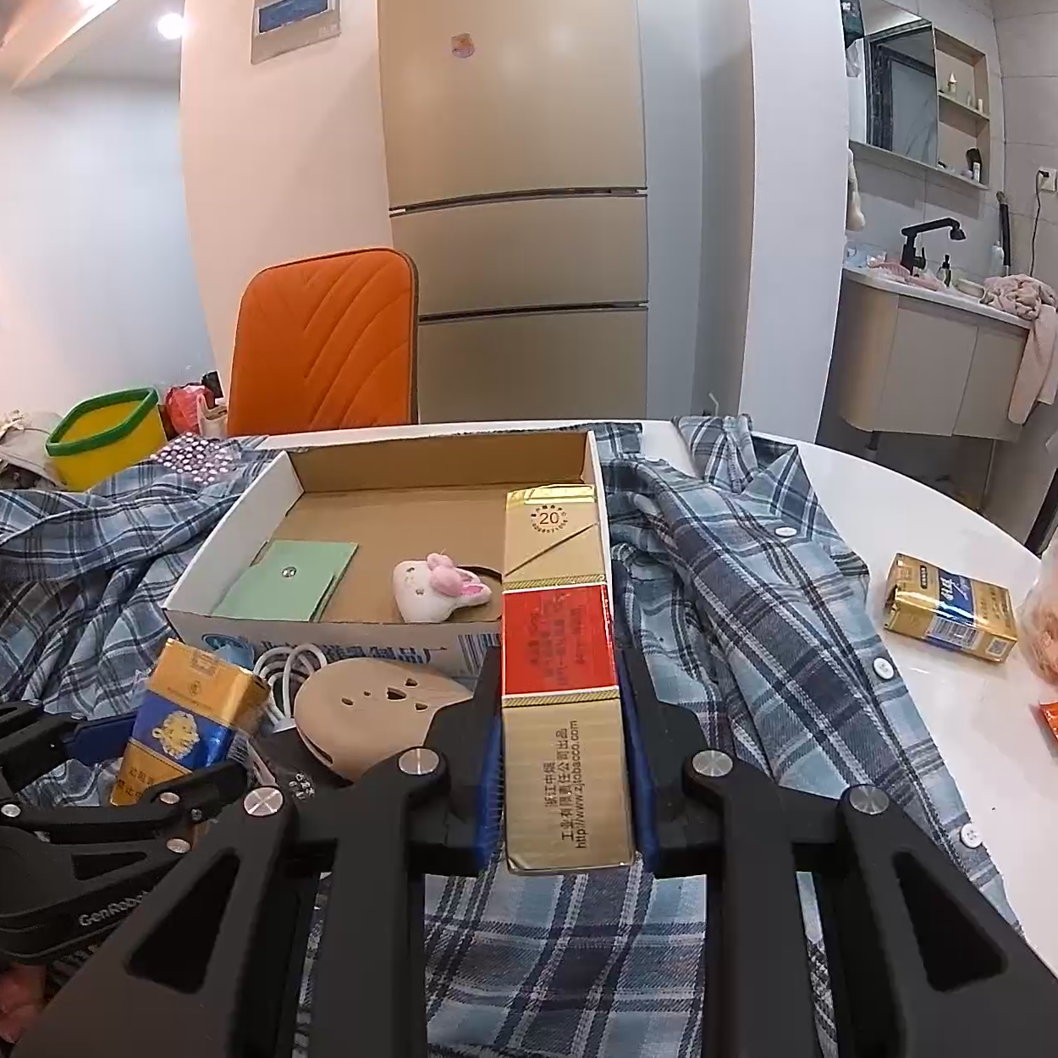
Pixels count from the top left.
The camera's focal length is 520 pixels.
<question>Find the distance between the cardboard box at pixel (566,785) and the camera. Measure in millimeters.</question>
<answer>86 mm</answer>
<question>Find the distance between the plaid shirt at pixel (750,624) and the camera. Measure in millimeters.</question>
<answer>226 mm</answer>
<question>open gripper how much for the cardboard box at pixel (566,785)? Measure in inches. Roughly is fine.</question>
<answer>1 in</answer>
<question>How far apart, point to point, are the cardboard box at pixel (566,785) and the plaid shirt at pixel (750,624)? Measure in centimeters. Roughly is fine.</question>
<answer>16 cm</answer>
